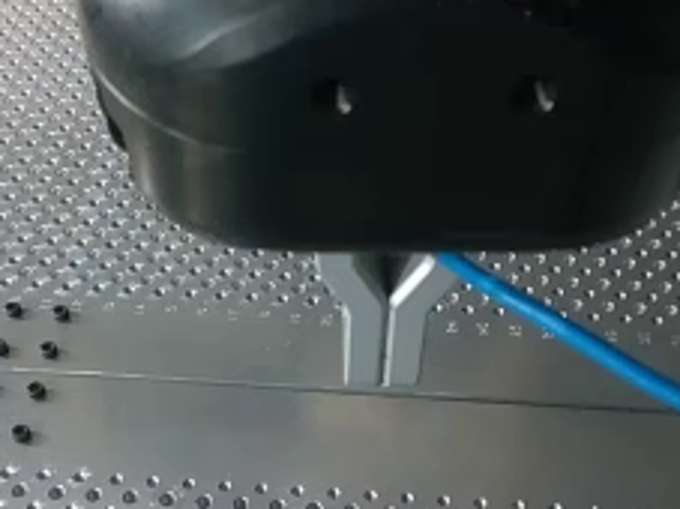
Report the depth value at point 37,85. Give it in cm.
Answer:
73.7 cm.
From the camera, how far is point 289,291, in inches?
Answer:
23.3 in.
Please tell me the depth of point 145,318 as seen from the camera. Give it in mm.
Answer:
571 mm.
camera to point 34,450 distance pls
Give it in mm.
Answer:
499 mm.
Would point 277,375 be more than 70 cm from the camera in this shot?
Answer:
Nope.
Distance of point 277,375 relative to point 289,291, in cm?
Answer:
6.8 cm.
